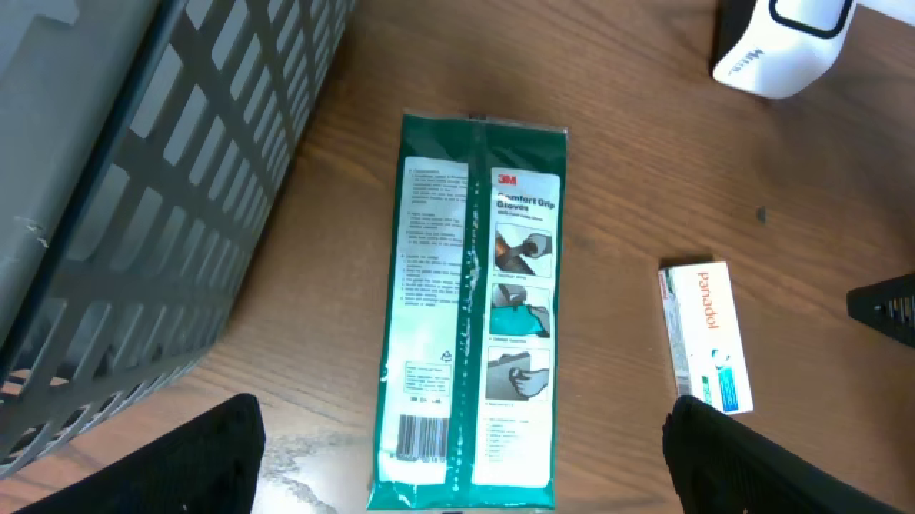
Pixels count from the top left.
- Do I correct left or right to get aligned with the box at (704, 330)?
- right
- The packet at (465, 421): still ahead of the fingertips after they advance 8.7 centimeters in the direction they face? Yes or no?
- yes
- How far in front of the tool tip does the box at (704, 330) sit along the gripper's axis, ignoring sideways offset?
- 23.8 centimeters
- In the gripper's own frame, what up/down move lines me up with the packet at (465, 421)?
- down: 18.2 centimeters
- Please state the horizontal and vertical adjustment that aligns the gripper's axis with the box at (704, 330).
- right: 19.5 centimeters; down: 14.4 centimeters
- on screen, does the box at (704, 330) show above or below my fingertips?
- above
